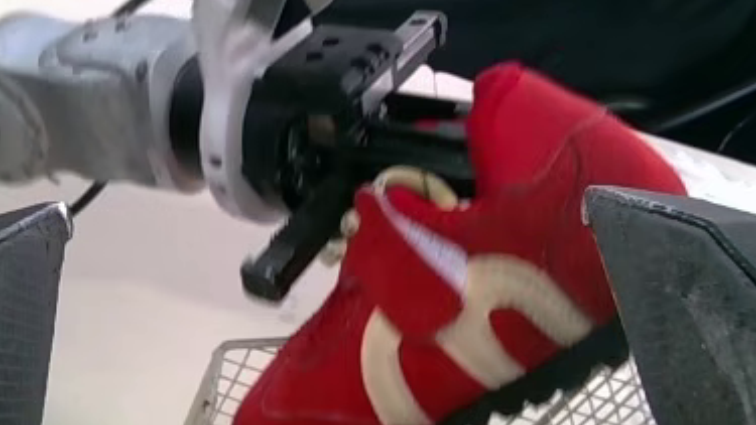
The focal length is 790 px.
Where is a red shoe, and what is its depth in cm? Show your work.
Pixel: (464, 315)
Edge pixels: (359, 222), (530, 402)
Apparent span = √((530 - 359)² + (402 - 222)²) = 248 px
Real span ≈ 5.9 cm
Distance from the camera = focal length × real span / apparent span = 790 × 5.9 / 248 = 18.8 cm
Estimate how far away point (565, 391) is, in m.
0.183
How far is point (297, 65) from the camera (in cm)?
23.3
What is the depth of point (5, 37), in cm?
29.7
